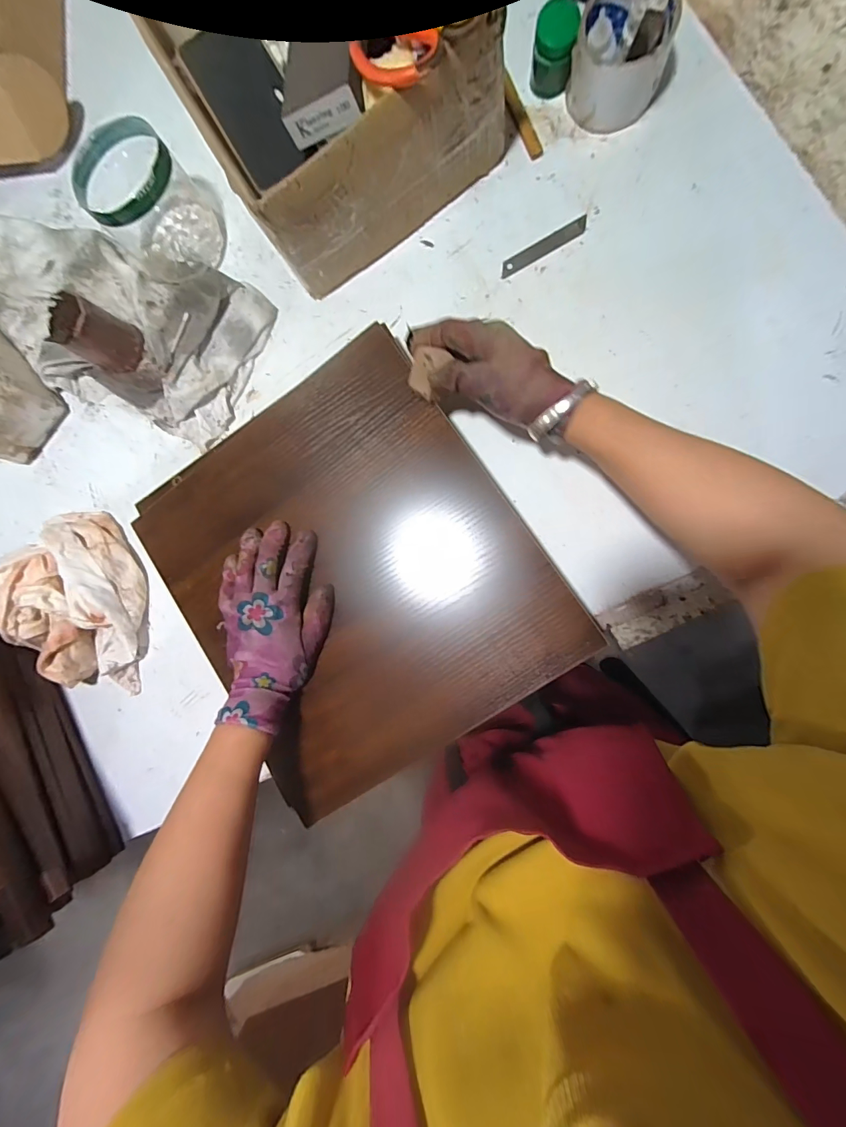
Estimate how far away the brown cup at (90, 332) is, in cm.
45.5
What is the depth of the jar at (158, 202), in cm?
42.9
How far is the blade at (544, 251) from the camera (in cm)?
41.2
